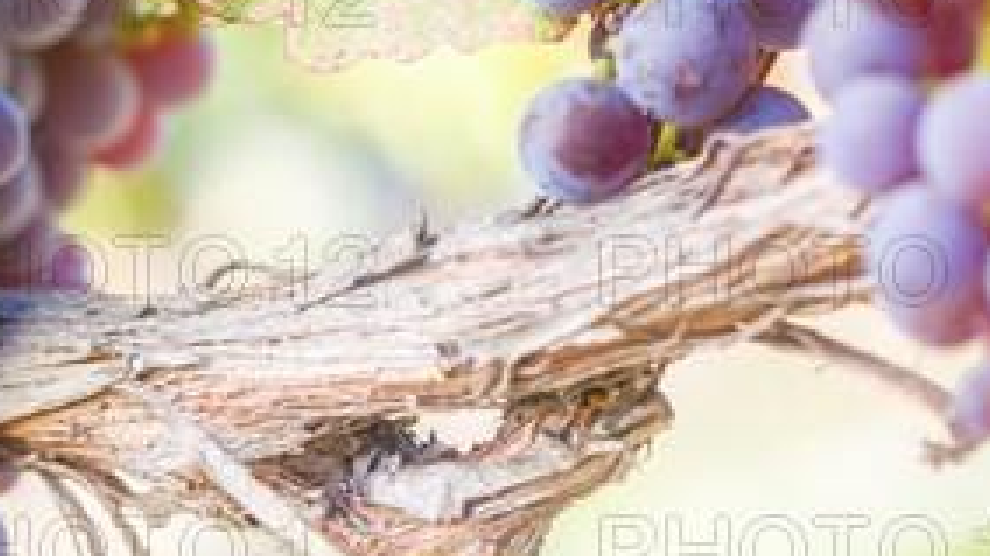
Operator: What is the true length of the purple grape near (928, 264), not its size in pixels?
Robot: around 1.6 centimetres
